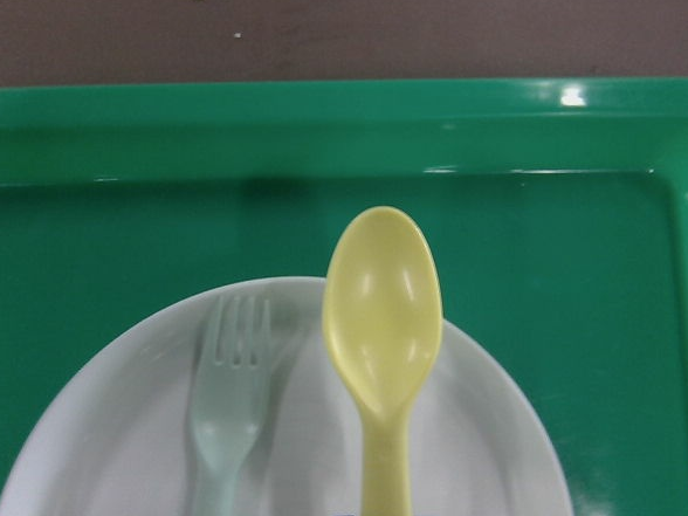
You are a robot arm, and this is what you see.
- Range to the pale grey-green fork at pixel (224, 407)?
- Approximately 18.5 centimetres
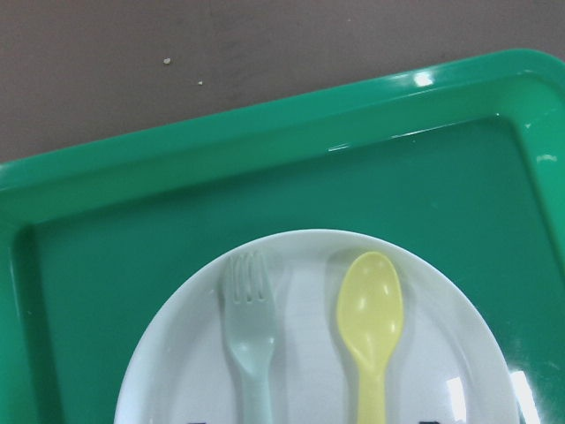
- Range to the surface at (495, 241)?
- Approximately 22.4 centimetres
